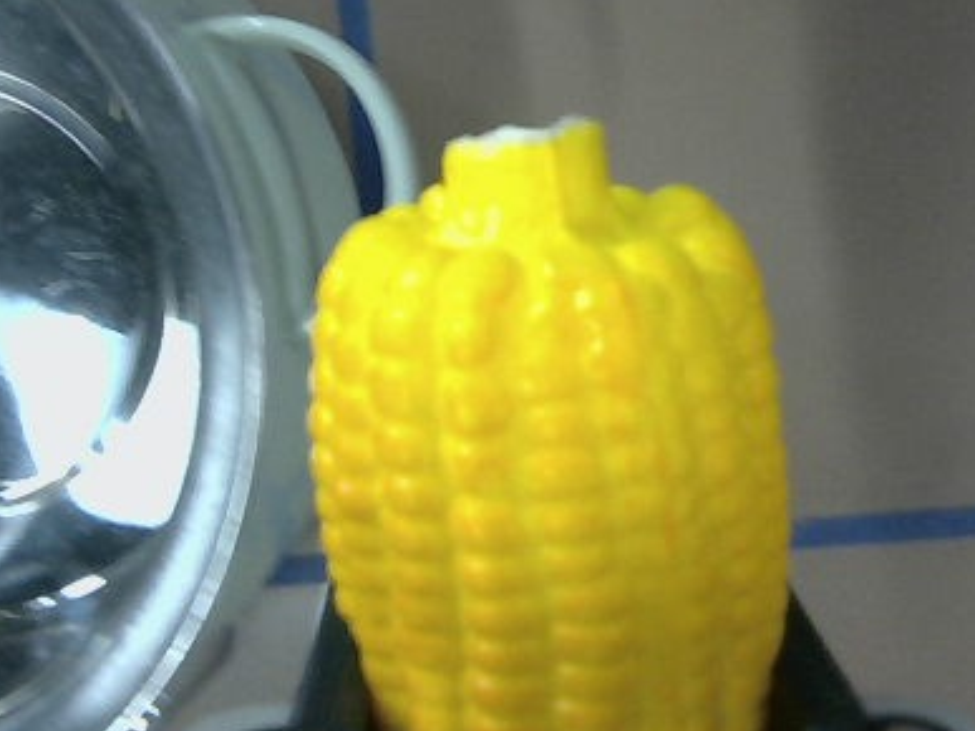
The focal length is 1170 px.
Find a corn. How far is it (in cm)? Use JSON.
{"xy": [550, 480], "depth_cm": 10.7}
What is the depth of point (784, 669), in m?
0.134
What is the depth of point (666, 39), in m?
0.365
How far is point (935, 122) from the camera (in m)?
0.361
